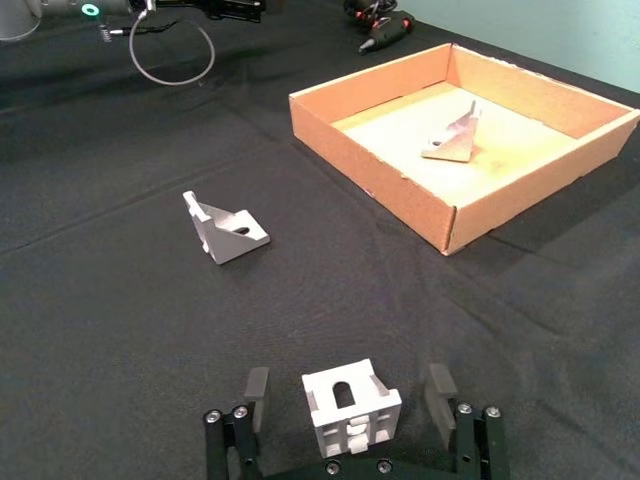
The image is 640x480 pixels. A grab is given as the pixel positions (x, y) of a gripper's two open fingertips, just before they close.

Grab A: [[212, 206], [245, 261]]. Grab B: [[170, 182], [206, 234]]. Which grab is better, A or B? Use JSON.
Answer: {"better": "A", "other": "finger_hits_object"}

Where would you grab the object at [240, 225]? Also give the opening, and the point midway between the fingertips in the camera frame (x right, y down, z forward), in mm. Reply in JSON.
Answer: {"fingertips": [[215, 201], [235, 272]], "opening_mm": 76, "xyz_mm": [-64, -5, 269]}

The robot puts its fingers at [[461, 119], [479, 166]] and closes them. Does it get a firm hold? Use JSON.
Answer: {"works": true}

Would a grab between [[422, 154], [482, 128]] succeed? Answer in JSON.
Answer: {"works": true}

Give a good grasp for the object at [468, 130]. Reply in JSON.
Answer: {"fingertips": [[411, 144], [497, 139]]}

